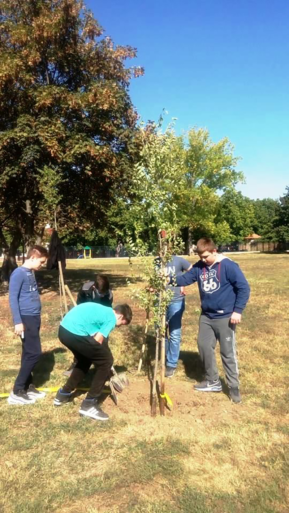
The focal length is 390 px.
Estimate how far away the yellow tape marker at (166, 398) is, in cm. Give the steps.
Edges: (160, 393), (171, 407)
Actual span across the view ≈ 21.3 cm
Span in the image = sqrt((171 - 160)^2 + (407 - 393)^2) = 18 px
Depth = focal length * actual span / span in the image = 390 * 21.3 / 18 = 461.5 cm
